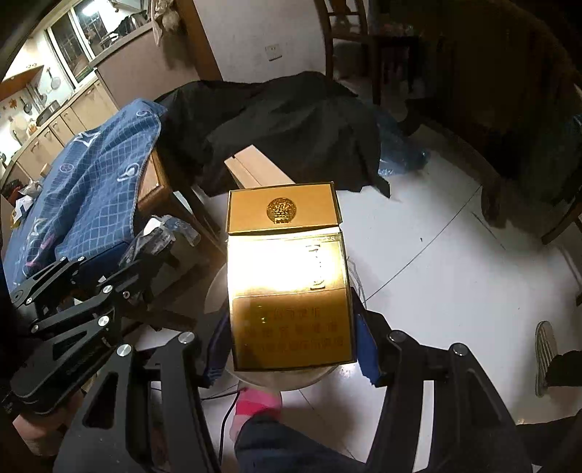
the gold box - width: 5.2cm
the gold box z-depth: 9.1cm
